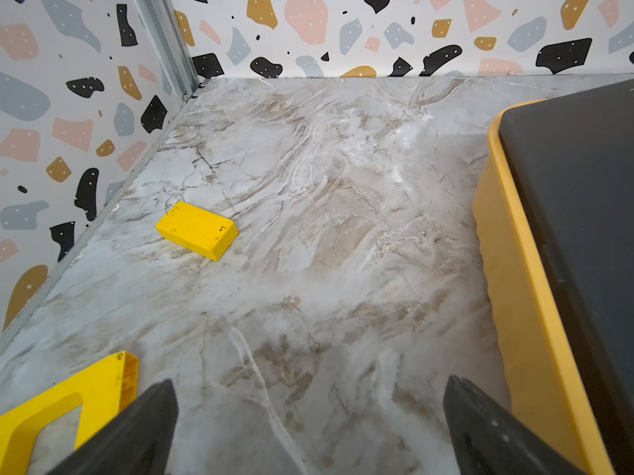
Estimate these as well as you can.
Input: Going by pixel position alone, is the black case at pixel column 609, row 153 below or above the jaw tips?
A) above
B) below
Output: A) above
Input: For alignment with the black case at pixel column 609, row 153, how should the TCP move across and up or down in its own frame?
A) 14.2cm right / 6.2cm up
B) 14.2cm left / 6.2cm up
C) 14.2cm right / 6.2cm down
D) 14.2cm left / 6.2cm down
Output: A) 14.2cm right / 6.2cm up
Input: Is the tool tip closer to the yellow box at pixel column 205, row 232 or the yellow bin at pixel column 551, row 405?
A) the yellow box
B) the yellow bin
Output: B) the yellow bin
